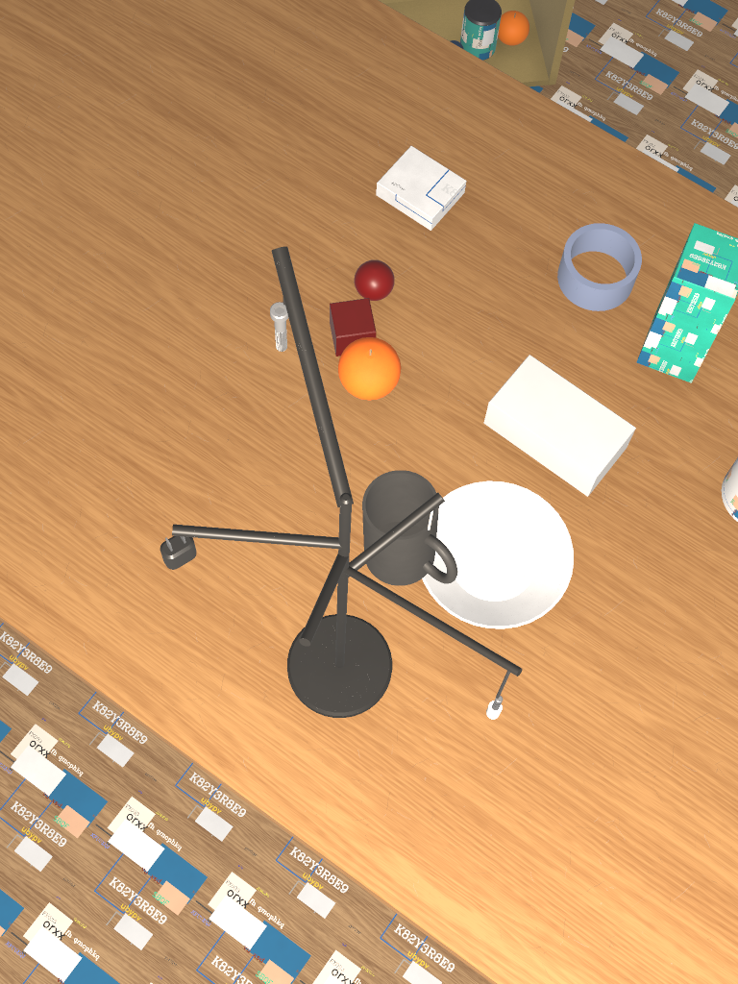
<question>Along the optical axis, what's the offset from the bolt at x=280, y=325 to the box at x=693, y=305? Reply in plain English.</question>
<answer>The depth gap between the bolt at x=280, y=325 and the farther box at x=693, y=305 is 36 centimeters.</answer>
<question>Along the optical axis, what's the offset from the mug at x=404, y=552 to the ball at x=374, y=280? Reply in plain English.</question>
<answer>The depth gap between the mug at x=404, y=552 and the farther ball at x=374, y=280 is 34 centimeters.</answer>
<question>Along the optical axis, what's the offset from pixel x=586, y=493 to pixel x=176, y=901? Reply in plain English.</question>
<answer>The depth gap between pixel x=586, y=493 and the farther pixel x=176, y=901 is 62 centimeters.</answer>
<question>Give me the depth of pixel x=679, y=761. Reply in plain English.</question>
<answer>Along the camera's viewing axis, pixel x=679, y=761 is 145 centimeters out.</answer>
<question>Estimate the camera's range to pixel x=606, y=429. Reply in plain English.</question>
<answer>Along the camera's viewing axis, pixel x=606, y=429 is 153 centimeters out.</answer>
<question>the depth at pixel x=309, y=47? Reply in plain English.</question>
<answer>In this image, the depth of pixel x=309, y=47 is roughly 180 centimeters.</answer>
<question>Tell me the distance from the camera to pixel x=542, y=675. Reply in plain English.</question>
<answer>From the lens, pixel x=542, y=675 is about 148 centimeters away.</answer>
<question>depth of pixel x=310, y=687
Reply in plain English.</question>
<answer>The picture puts pixel x=310, y=687 at a depth of 145 centimeters.</answer>
